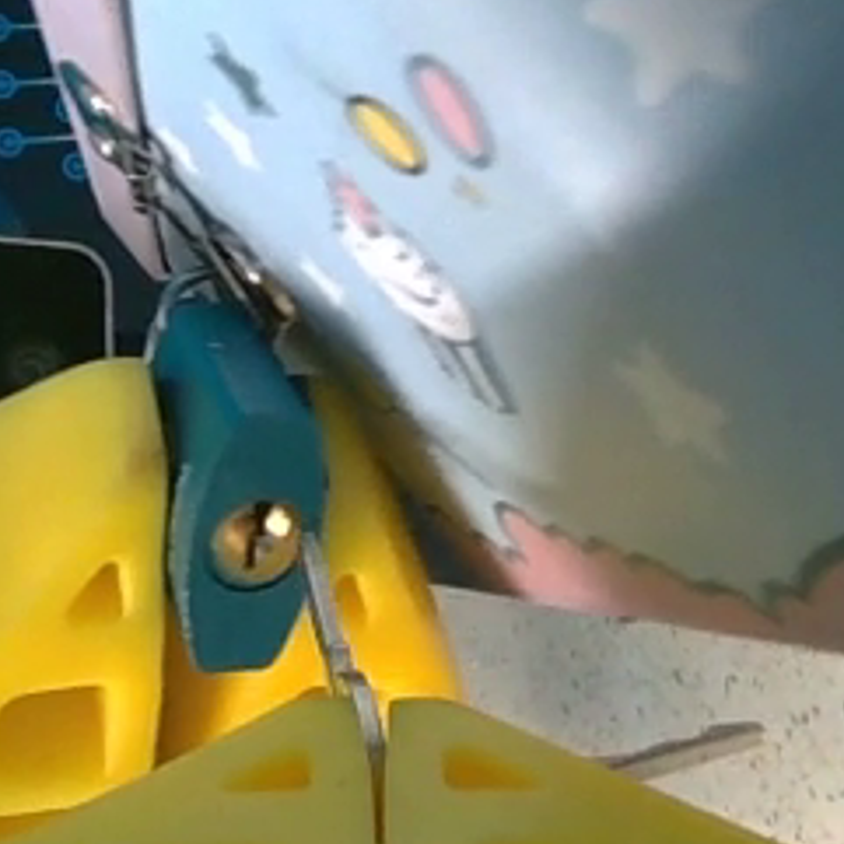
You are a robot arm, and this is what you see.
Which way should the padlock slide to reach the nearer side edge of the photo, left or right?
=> left
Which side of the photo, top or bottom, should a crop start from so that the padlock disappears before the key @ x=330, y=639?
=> top
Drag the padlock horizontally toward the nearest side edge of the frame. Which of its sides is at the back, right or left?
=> right
